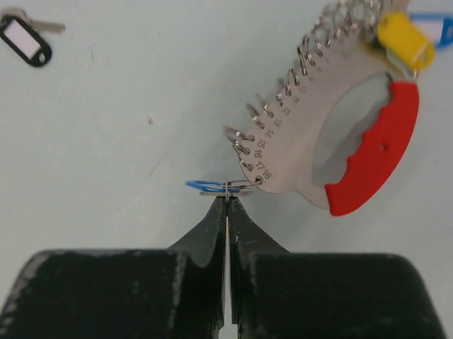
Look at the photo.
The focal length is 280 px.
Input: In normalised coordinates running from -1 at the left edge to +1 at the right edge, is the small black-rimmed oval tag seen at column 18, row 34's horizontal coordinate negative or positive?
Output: negative
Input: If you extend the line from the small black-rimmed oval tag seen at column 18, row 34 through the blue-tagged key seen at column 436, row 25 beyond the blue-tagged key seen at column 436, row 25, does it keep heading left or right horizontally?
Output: right
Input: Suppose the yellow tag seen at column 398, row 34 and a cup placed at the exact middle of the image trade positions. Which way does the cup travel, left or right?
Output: right
